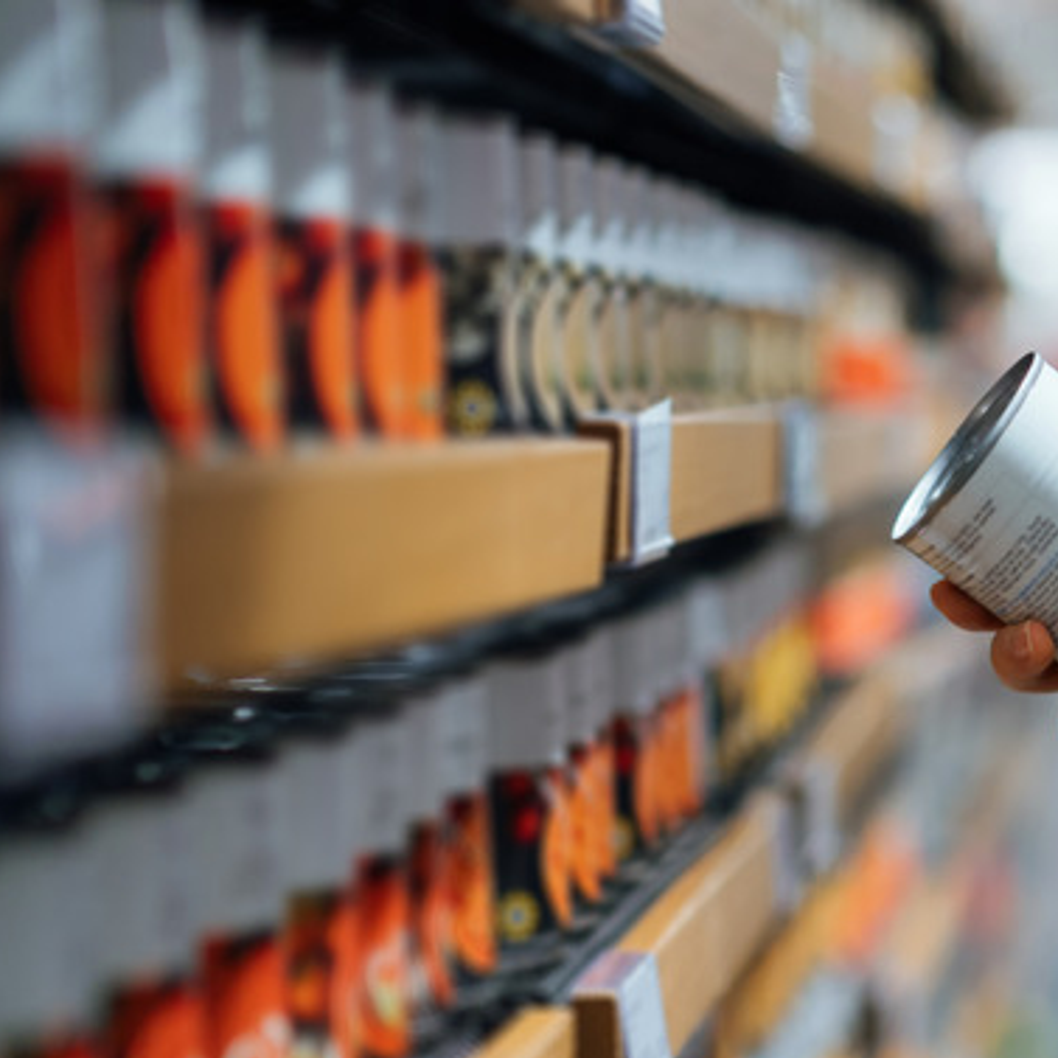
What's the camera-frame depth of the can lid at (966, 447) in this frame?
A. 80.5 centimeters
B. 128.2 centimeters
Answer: A.
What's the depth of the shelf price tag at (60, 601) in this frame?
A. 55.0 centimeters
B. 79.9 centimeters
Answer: A.
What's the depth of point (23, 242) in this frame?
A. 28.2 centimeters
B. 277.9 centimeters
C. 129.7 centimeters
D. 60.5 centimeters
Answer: D.
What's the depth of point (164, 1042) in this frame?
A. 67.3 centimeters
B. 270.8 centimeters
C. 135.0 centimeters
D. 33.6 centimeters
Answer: A.
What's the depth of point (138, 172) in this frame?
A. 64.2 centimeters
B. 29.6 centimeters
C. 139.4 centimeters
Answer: A.
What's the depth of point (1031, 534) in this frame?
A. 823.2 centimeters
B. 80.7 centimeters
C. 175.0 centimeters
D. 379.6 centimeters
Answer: B.
